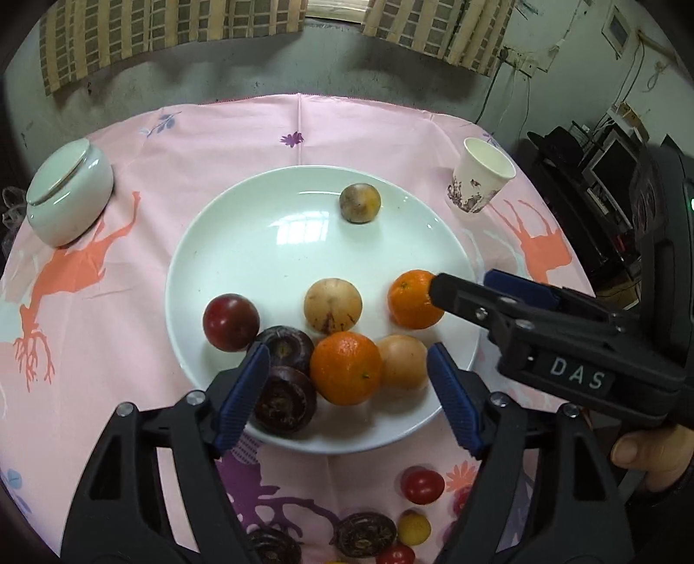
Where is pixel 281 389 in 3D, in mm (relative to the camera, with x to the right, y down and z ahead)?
(-37, 63, 135)

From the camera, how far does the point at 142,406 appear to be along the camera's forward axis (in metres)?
0.140

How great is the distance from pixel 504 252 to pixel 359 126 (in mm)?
273

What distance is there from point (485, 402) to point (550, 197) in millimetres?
1238

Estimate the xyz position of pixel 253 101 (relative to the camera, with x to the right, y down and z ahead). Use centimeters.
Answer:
(-16.0, -29.8, 36.5)

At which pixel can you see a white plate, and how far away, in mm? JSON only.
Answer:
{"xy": [243, 242], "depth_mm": 226}

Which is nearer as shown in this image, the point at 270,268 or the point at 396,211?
the point at 270,268

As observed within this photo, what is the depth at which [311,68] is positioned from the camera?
66.3 cm

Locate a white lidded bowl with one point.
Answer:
(64, 195)

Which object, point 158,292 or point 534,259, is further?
point 534,259

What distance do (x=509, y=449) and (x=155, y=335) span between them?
0.233 m

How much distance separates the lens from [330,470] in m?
0.151

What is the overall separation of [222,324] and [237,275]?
0.066 metres

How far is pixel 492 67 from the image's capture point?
1.911 ft

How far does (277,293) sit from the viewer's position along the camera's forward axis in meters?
0.211

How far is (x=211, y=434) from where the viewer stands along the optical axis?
61 millimetres

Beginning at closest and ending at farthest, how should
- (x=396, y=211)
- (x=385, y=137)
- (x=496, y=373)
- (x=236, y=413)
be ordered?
1. (x=236, y=413)
2. (x=496, y=373)
3. (x=396, y=211)
4. (x=385, y=137)

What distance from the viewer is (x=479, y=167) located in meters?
0.246

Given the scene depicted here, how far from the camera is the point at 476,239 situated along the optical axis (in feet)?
0.956

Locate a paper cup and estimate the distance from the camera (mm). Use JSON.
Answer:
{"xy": [479, 181], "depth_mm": 259}
